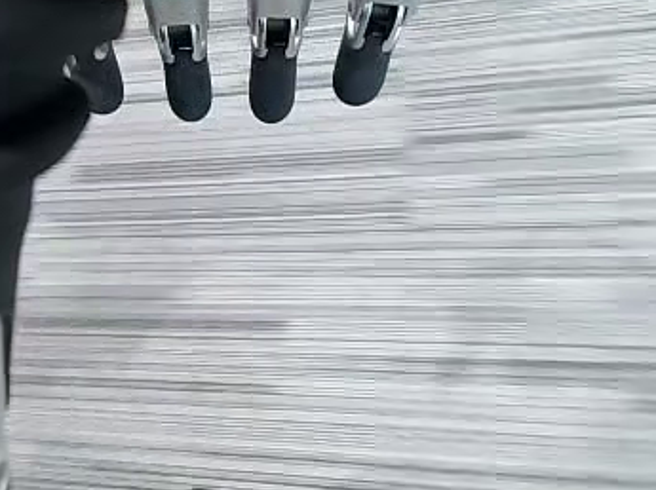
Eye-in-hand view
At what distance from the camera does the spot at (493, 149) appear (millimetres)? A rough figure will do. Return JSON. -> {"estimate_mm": 699}
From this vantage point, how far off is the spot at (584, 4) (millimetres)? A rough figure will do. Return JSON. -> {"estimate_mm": 774}
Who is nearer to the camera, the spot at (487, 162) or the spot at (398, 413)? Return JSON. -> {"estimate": "spot at (398, 413)"}
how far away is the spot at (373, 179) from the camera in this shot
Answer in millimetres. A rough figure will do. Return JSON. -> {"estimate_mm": 688}
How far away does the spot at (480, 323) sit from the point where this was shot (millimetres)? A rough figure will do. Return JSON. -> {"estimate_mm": 616}
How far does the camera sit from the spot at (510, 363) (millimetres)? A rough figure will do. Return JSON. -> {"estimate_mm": 600}
